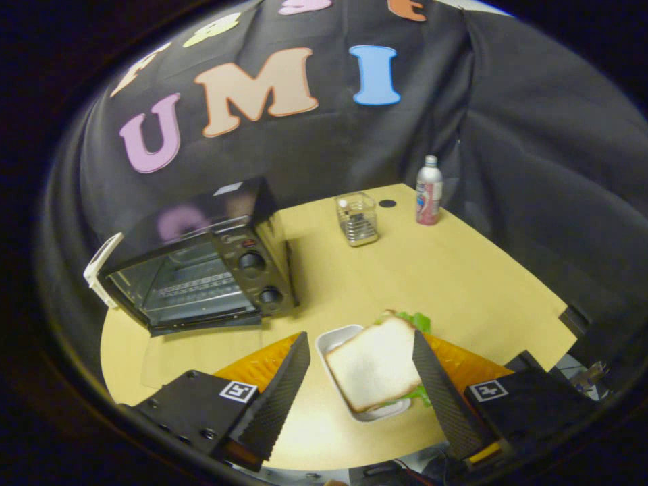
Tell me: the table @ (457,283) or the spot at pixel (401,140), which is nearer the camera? The table @ (457,283)
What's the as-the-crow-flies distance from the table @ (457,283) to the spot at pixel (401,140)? 63.6 centimetres
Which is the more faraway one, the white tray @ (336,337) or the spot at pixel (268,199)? The spot at pixel (268,199)
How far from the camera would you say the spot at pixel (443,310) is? 30.8 centimetres
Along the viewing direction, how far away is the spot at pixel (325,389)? 23.3 centimetres
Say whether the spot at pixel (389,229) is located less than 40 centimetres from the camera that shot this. No
